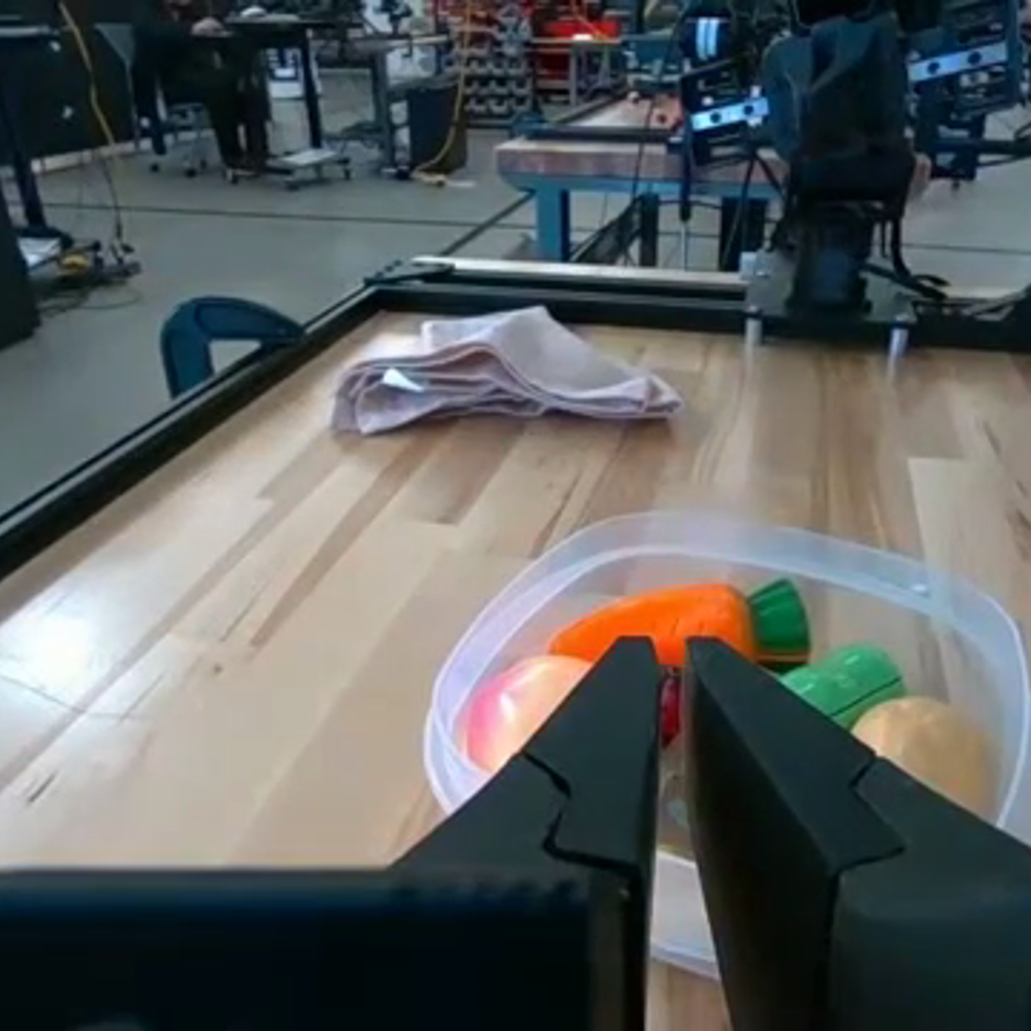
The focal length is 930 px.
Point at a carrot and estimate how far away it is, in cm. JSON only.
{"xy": [754, 620], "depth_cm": 32.5}
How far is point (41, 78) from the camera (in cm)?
410.5
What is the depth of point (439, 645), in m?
0.375
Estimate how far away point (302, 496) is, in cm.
48.9
